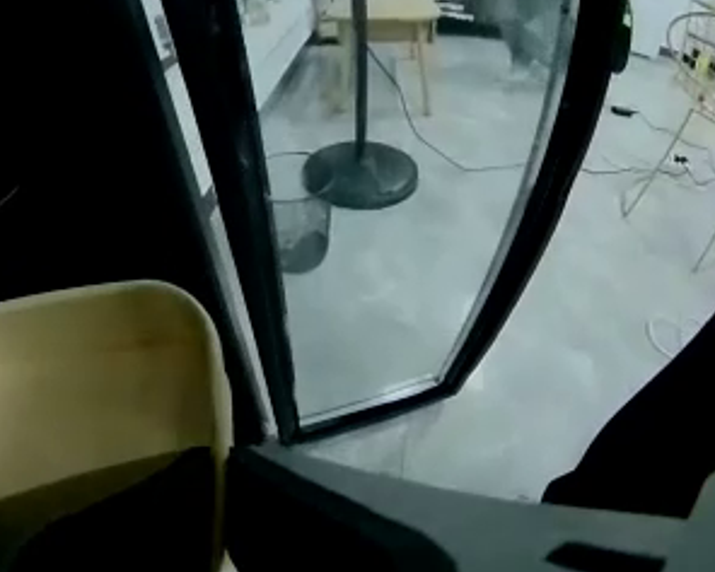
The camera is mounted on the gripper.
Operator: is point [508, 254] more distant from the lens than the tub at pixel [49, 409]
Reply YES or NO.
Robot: YES
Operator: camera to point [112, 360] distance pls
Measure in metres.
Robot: Estimated at 0.121 meters.
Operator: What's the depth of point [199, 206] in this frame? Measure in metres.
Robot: 0.297 meters, roughly.
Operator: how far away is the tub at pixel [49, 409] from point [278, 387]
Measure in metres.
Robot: Straight line: 0.435 meters.
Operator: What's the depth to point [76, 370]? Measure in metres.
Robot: Depth: 0.115 meters.
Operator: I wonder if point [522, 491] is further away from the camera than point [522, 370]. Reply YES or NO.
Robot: NO
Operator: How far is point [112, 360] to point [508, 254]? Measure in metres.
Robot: That's roughly 0.521 meters.
